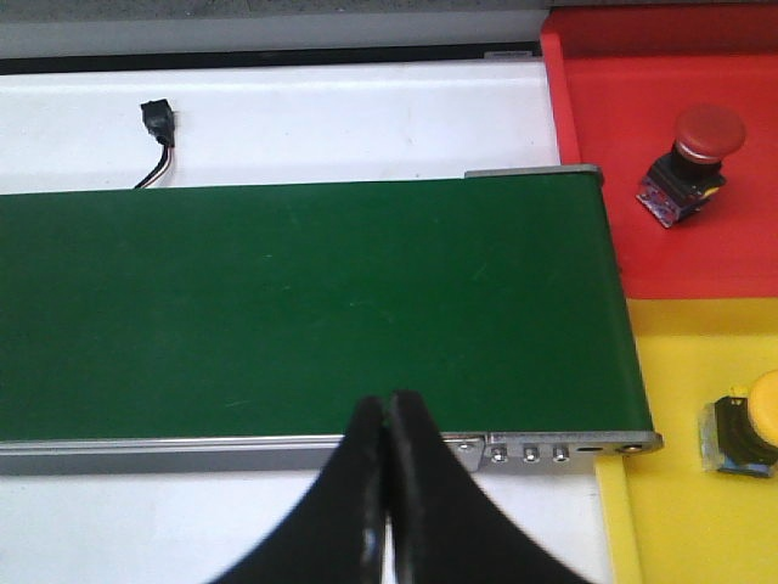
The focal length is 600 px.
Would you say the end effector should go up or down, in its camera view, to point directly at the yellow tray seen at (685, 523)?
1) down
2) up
1
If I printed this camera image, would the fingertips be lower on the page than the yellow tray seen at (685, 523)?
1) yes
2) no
2
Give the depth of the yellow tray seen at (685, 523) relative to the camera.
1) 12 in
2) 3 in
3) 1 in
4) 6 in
1
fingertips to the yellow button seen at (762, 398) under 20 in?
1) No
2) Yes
2
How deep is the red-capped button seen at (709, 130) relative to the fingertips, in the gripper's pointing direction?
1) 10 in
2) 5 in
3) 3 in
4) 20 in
1
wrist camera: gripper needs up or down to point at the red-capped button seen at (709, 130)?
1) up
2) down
1
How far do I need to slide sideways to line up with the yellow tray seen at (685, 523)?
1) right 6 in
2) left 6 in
1
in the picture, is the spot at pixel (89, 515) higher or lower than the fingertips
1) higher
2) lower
2
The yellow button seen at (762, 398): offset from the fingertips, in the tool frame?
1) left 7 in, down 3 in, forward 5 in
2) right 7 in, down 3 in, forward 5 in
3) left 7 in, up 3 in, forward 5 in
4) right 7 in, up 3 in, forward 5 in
2
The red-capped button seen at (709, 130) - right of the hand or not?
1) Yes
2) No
1
